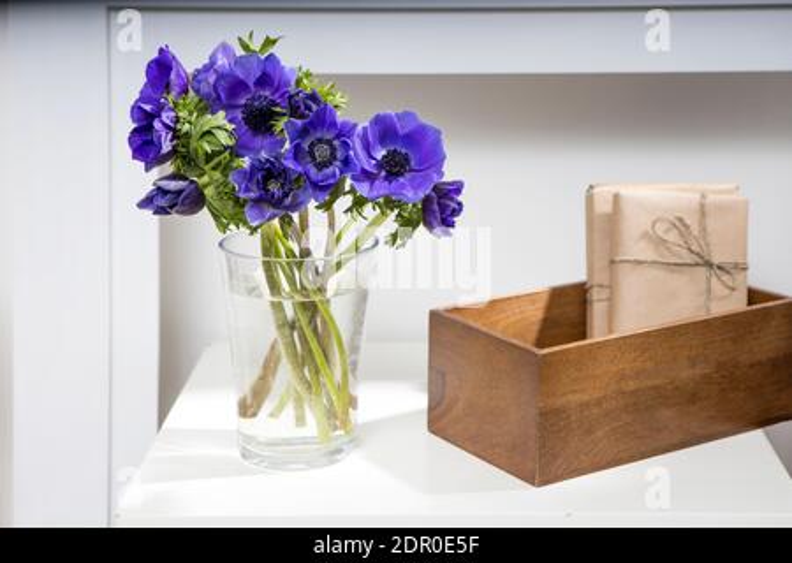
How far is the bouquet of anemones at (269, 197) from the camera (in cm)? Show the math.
Edge pixels: (277, 37), (277, 466)
Actual span ~ 27.4 cm
Span in the image = 466 - 37 = 429 px
Focal length ~ 1390 px
Depth = focal length * actual span / span in the image = 1390 * 27.4 / 429 = 88.8 cm
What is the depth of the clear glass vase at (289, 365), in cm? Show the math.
Edge pixels: (256, 237), (257, 466)
Actual span ~ 16.0 cm
Span in the image = sqrt((257 - 256)**2 + (466 - 237)**2) = 229 px
Depth = focal length * actual span / span in the image = 1390 * 16.0 / 229 = 97.1 cm
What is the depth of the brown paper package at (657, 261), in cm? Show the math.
Edge pixels: (585, 260), (747, 260)
Actual span ~ 12.7 cm
Span in the image = 747 - 585 = 162 px
Depth = focal length * actual span / span in the image = 1390 * 12.7 / 162 = 109.0 cm
